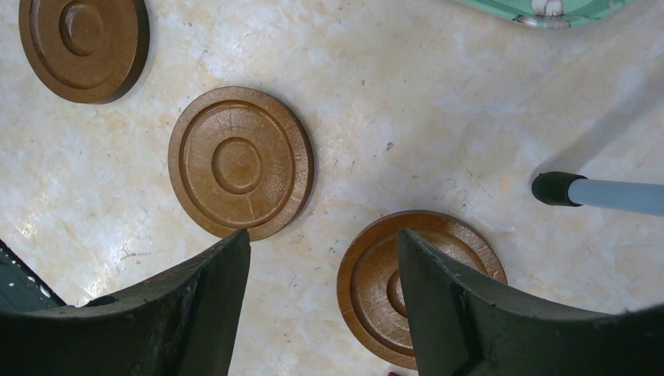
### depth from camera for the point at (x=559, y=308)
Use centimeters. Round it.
7 centimetres

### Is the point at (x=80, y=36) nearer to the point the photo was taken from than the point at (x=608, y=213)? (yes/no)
no

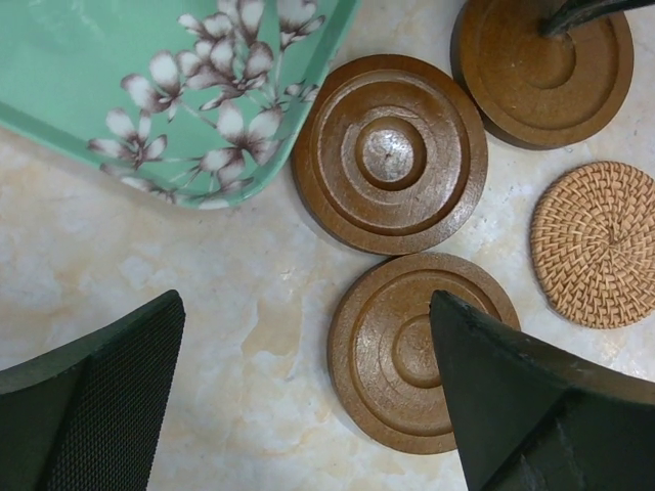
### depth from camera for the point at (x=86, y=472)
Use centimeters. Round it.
8 centimetres

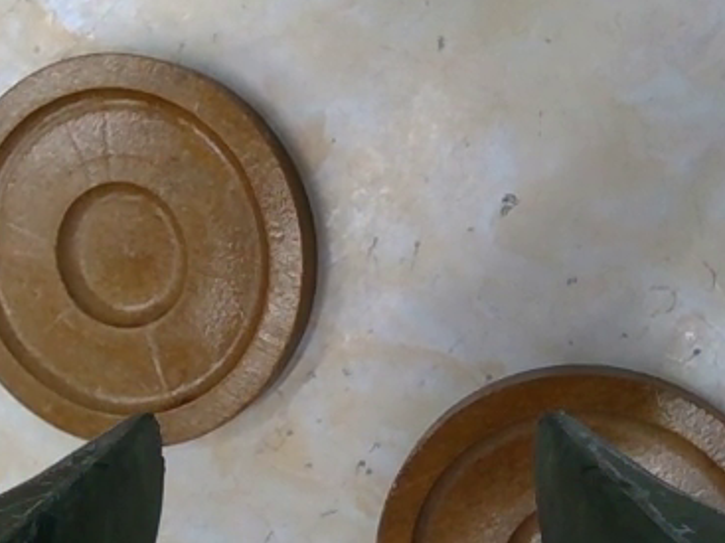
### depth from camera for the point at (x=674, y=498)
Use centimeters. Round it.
10 centimetres

